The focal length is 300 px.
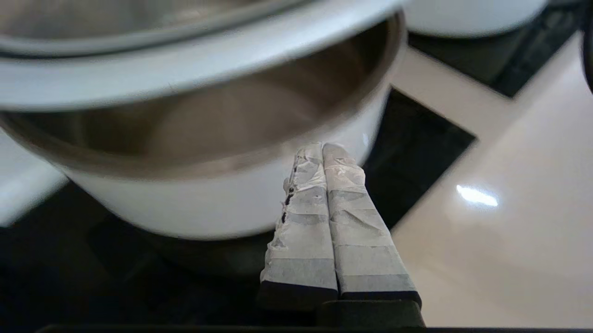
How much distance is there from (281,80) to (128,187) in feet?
0.77

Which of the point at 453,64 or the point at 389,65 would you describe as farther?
the point at 453,64

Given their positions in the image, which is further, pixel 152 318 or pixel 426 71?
pixel 426 71

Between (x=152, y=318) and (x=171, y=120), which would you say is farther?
(x=171, y=120)

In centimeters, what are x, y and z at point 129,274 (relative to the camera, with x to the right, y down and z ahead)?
(-13.9, 8.6, 24.7)

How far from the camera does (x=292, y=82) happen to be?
35.7 centimetres

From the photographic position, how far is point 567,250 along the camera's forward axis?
268 mm

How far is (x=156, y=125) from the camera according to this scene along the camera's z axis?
0.33 meters

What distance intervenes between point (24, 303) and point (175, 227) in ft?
0.44

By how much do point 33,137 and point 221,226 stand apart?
0.13 meters

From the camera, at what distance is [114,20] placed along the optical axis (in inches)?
12.43

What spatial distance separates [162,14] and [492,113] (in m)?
0.41

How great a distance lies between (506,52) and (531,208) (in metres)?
0.24

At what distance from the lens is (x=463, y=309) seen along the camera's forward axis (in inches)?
9.39

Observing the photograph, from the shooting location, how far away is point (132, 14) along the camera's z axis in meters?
0.33

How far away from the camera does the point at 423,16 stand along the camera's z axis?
39.0 cm

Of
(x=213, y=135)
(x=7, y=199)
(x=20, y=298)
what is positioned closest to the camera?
(x=7, y=199)

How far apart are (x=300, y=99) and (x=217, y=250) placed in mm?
189

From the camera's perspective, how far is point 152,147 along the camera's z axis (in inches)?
12.35

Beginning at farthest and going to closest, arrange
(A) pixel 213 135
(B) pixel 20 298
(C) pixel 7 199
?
(A) pixel 213 135, (B) pixel 20 298, (C) pixel 7 199

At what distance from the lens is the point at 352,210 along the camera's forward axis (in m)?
0.10

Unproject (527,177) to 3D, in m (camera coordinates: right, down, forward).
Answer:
(0.242, 0.007, 0.312)

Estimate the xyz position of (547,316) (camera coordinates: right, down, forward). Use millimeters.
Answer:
(199, 116, 237)
